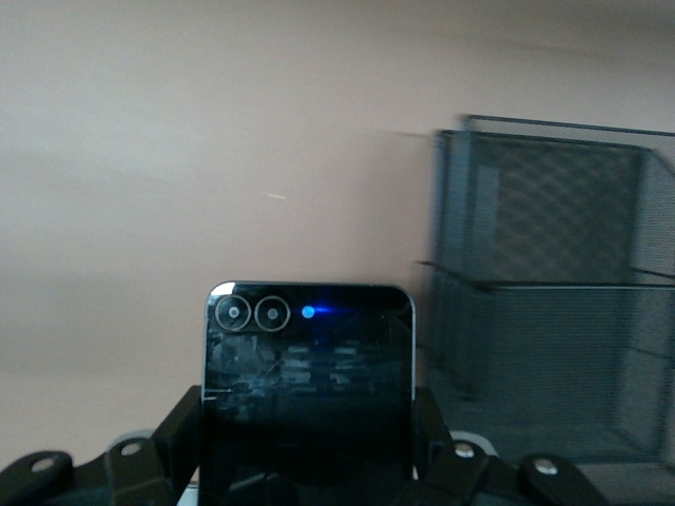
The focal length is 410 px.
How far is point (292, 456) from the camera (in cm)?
14.1
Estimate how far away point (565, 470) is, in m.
0.099
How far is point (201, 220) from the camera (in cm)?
39.4
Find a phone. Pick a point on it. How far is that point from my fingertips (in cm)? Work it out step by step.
Where the fingertips would meet: pixel (313, 403), depth ≈ 16.4 cm
Phone: pixel (308, 389), depth ≈ 14.2 cm
Forward = object depth - fingertip depth = 14.2 - 16.4 = -2.2 cm
Right of the fingertips ≈ 0.0 cm
Down from the fingertips ≈ -1.3 cm
Total distance = sqrt(forward^2 + right^2 + down^2) = sqrt((-2.2)^2 + 0.0^2 + (-1.3)^2) = 2.6 cm
